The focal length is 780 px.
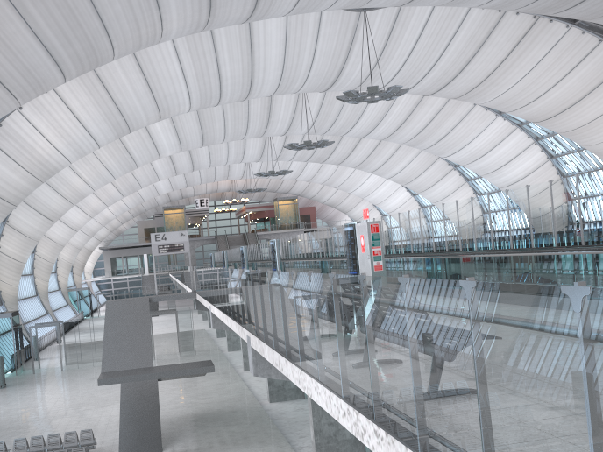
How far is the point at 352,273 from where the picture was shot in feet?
65.2

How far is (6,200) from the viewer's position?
150 ft

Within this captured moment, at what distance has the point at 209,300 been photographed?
22.8 metres

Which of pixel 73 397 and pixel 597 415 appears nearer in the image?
pixel 597 415

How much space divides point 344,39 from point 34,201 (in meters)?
29.6

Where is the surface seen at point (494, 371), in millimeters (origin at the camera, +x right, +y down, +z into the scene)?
(854, 645, 3416)

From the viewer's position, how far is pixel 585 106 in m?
51.2

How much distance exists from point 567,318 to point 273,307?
24.5 feet

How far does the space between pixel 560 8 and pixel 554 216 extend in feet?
80.3

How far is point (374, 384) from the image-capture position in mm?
5430

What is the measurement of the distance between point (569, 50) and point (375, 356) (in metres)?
46.3

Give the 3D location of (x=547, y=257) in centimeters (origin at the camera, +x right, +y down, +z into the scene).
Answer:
(395, 50, 1243)

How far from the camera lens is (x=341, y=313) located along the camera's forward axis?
20.5 ft

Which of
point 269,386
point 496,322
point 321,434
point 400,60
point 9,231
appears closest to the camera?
point 496,322

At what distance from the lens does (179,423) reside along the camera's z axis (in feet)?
99.1

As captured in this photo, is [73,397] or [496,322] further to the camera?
[73,397]

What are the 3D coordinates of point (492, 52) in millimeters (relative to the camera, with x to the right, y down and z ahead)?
(11668, -10583, 47684)

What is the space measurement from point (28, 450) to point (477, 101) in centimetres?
3917

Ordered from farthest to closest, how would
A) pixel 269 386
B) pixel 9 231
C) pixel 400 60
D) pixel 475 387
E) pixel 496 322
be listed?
1. pixel 9 231
2. pixel 400 60
3. pixel 269 386
4. pixel 475 387
5. pixel 496 322

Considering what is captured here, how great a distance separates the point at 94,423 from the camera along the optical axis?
104 feet

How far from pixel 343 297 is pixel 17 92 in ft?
86.1

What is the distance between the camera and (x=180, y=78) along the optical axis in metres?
44.9

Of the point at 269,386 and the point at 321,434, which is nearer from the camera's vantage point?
the point at 321,434
